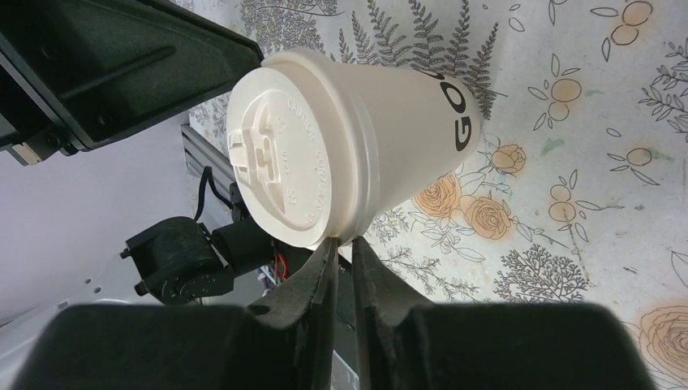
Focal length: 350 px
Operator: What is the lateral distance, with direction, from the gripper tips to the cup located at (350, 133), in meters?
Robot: Right 0.002 metres.
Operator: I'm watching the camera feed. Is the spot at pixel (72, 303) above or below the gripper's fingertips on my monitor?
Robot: Below.
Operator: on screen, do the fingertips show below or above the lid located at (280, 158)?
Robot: Below.
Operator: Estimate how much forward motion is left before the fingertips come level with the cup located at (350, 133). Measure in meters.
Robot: 0.015 metres.
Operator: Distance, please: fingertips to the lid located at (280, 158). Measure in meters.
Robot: 0.045 metres.
